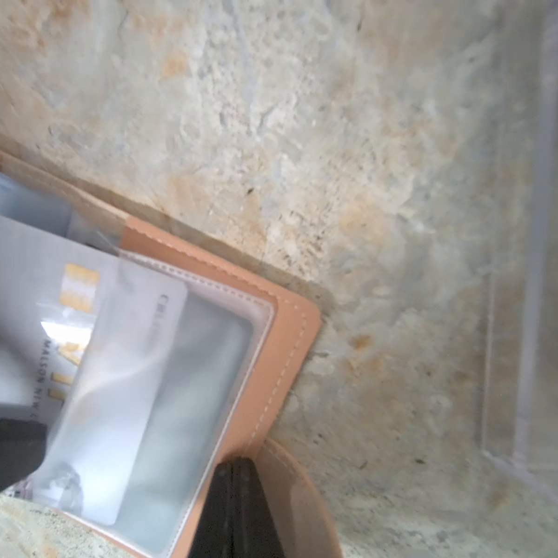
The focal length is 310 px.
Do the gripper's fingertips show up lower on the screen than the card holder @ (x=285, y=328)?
yes
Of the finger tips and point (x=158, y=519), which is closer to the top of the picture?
the finger tips
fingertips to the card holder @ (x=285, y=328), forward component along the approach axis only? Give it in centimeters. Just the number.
1.4
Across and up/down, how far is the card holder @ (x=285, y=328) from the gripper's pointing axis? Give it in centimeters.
1.3 to the right, then 4.0 up
